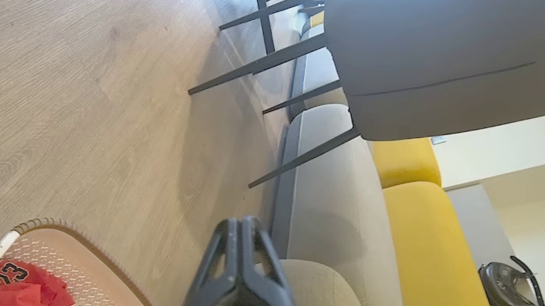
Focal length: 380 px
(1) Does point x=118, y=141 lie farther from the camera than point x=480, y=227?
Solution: no
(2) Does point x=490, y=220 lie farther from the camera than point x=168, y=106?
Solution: yes
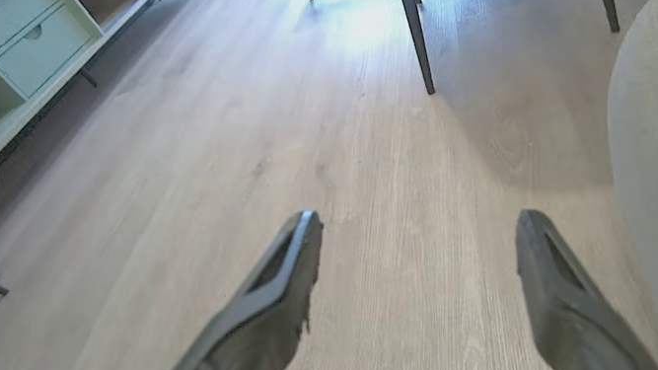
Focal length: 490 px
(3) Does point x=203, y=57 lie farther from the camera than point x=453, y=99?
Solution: yes
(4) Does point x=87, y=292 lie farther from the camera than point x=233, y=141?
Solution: no
